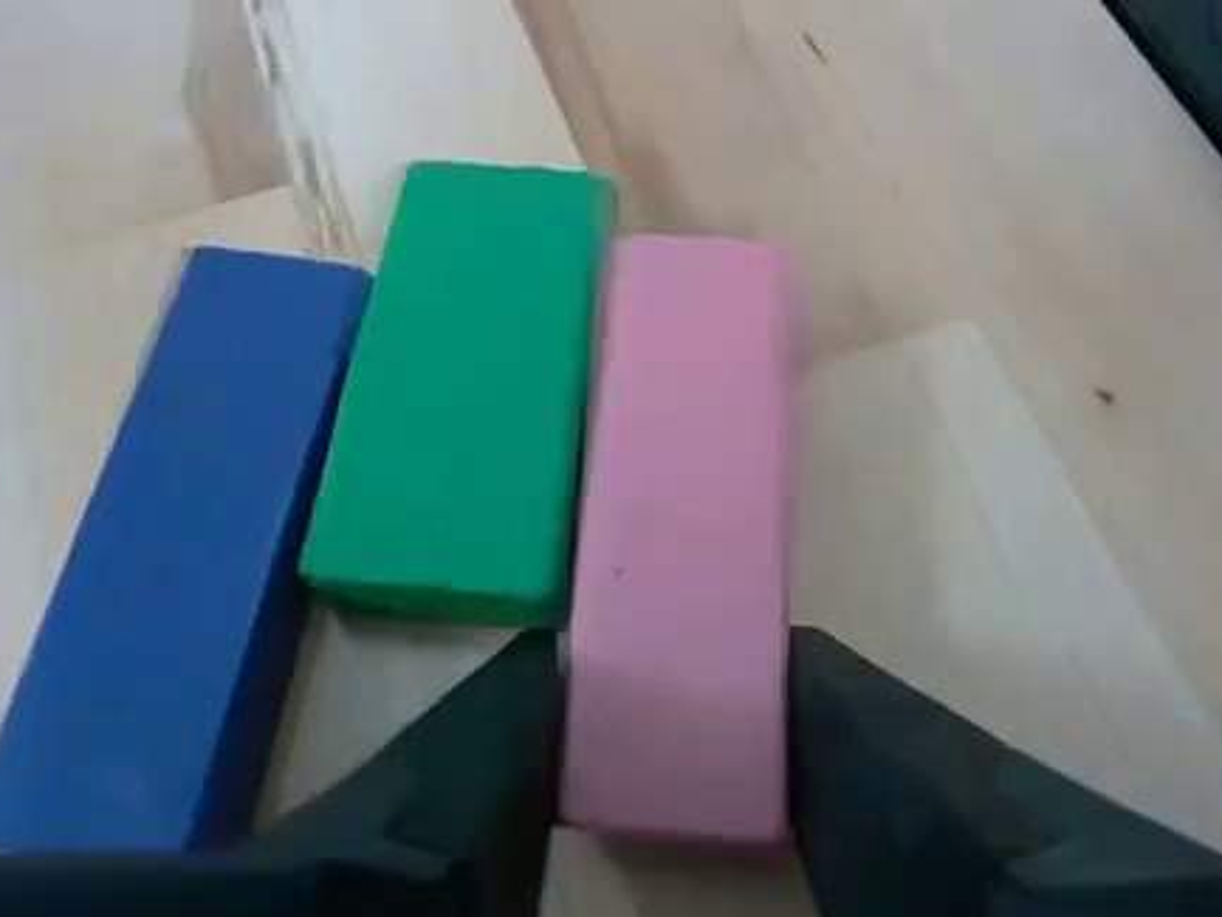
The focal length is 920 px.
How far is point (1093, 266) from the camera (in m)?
0.13
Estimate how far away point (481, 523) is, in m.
0.10
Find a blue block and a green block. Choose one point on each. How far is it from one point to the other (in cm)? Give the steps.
Blue block: pixel (125, 771), depth ≈ 9.2 cm
Green block: pixel (438, 540), depth ≈ 9.9 cm
Offset across the image ≈ 3.9 cm
Depth offset = 9.9 - 9.2 = 0.7 cm
Total distance = sqrt(offset across the image^2 + depth offset^2) = sqrt(3.9^2 + 0.7^2) = 4.0 cm
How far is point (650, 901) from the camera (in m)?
0.10
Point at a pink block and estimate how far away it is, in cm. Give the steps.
Pixel: (678, 633)
Edge pixels: (578, 537), (784, 541)
Size in pixels = sqrt((784 - 578)^2 + (541 - 537)^2) = 206 px
True size ≈ 2.2 cm
Distance = focal length * true size / size in pixels = 920 * 2.2 / 206 = 9.8 cm
